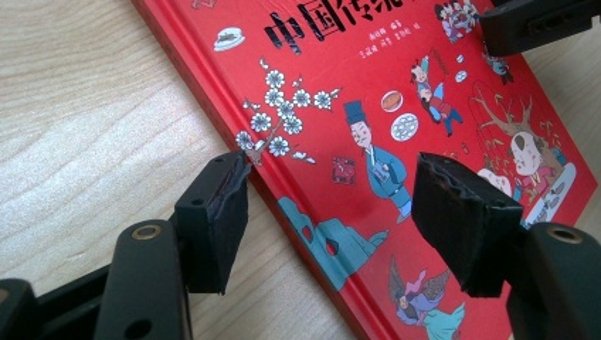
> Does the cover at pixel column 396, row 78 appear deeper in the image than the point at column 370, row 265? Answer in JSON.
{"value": true}
